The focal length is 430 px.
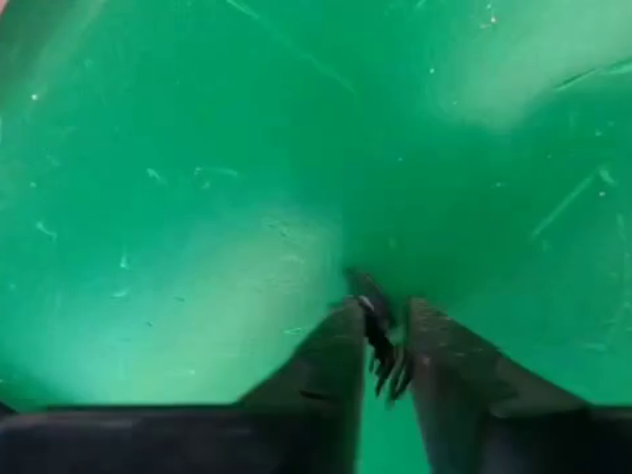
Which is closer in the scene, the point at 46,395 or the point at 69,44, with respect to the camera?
the point at 69,44

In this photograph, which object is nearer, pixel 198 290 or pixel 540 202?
pixel 540 202

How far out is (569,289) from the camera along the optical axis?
9.9cm

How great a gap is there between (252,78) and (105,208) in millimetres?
47

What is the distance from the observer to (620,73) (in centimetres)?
7.6

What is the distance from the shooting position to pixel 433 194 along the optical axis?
0.091 meters

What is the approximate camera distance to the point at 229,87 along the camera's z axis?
0.085 m

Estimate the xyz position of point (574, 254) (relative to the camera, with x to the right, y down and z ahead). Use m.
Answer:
(0.060, 0.004, 0.094)

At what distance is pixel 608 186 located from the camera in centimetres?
8.6

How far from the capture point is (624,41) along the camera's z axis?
0.073 meters

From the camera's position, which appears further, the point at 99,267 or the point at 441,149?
the point at 99,267

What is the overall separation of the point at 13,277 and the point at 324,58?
9.6cm

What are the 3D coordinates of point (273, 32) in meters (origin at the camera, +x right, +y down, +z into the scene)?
(-0.008, -0.038, 0.080)

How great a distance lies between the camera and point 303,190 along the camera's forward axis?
0.094 m

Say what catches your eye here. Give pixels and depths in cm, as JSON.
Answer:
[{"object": "small black spider", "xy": [379, 349], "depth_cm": 10.5}]

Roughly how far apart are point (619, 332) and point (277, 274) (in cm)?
8.9

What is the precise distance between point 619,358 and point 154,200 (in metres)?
0.125

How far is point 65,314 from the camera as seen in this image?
118 mm
